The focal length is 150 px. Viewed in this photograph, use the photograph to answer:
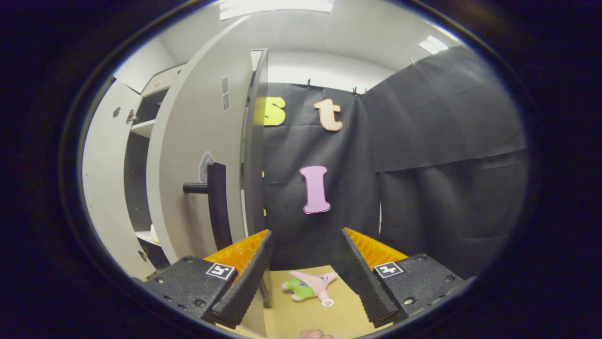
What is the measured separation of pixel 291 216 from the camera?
0.86m

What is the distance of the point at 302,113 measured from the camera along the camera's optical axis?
37.92 inches

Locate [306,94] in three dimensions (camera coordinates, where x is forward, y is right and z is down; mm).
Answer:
(1001, 37, -678)

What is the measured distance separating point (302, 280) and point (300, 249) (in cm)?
33.7

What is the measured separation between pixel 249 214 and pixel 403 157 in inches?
33.08

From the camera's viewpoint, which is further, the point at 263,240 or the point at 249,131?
the point at 249,131

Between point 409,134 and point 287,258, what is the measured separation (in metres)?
1.12

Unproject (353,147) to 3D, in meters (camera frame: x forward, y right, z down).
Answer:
(0.970, 0.350, -0.202)

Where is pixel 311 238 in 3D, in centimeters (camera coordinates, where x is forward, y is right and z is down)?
(86.0, 5.7, 46.3)

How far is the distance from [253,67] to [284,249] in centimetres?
102.9

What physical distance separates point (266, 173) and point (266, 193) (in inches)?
5.14

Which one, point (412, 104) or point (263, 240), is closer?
point (263, 240)

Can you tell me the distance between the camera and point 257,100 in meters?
0.37

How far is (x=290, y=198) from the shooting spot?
0.87m

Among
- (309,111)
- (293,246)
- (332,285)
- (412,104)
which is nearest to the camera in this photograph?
(332,285)

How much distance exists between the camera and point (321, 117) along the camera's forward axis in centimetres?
96.5

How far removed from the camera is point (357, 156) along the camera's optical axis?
0.95 m

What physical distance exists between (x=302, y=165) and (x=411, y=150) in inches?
25.81

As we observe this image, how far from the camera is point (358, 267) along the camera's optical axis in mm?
81

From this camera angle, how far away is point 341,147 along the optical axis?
94.1 cm

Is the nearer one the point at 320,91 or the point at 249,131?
the point at 249,131

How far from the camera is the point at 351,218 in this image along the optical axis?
0.91m

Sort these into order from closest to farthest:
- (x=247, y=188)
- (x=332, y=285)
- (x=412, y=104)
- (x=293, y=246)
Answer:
1. (x=247, y=188)
2. (x=332, y=285)
3. (x=412, y=104)
4. (x=293, y=246)
